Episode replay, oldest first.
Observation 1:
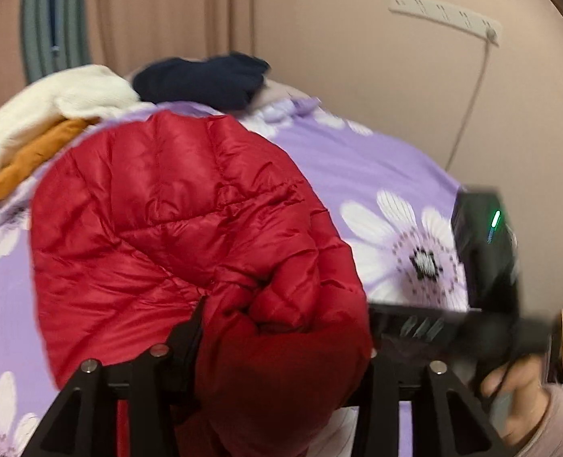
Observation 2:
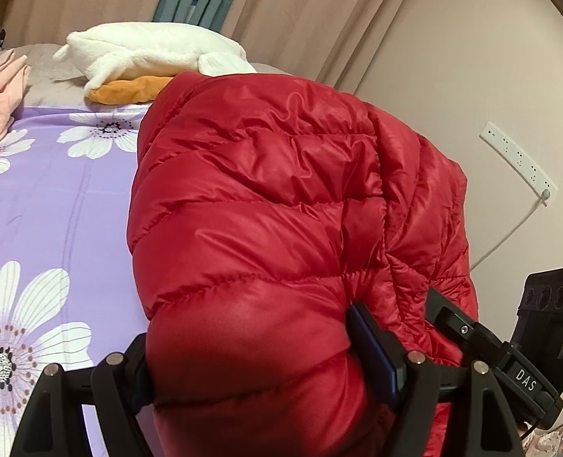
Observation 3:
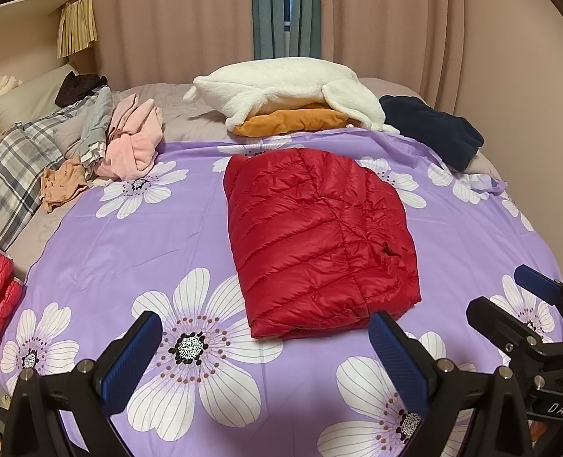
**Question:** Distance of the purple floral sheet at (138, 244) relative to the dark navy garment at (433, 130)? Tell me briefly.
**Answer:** About 75.2 centimeters.

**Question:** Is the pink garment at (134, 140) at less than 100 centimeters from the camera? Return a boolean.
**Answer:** true

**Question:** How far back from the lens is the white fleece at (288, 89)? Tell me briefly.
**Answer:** Roughly 55.4 centimeters from the viewpoint.

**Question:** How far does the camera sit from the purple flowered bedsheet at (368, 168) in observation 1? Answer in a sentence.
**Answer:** I'd estimate 43.7 centimeters.

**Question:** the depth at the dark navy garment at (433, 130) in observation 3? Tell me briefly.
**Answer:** Depth: 55.1 centimeters.

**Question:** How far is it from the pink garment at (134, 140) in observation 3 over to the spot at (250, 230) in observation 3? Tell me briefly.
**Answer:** Straight line: 48.6 centimeters.

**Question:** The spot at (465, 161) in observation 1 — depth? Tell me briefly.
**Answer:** 71.9 centimeters, roughly.

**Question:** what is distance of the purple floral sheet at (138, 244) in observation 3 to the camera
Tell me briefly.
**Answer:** Depth: 38.9 centimeters.

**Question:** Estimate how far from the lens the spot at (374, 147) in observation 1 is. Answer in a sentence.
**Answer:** That's 50.4 centimeters.

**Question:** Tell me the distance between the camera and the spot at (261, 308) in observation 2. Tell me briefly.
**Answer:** Depth: 7.7 centimeters.

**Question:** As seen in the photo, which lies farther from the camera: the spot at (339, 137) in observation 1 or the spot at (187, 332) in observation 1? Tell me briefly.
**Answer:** Looks like the spot at (339, 137) in observation 1.

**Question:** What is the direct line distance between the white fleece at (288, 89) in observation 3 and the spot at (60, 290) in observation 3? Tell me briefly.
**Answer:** About 66.4 centimeters apart.

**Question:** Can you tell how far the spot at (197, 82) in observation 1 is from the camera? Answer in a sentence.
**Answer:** That's 48.7 centimeters.

